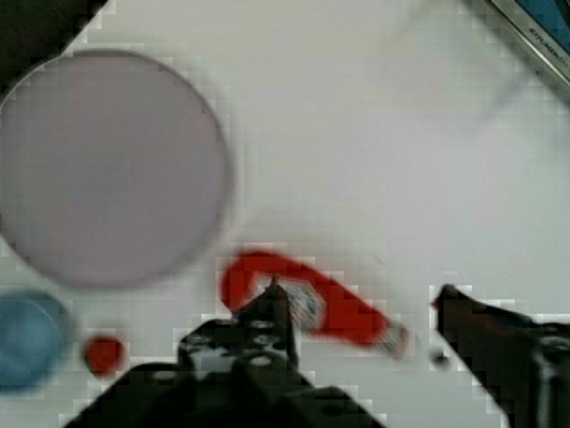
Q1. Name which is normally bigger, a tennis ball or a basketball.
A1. A basketball.

Q2. From the point at (180, 122), how far is the ketchup located at (310, 302)? No need to be exact. Write numbers in words.
A2. Two hundred twenty-five millimetres

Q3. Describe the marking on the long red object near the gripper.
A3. It has a pale, whitish patch with blurry dark markings, like a label.

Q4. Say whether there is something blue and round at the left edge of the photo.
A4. Yes, there is.

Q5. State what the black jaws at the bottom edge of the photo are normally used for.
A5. They are used for grasping and holding objects.

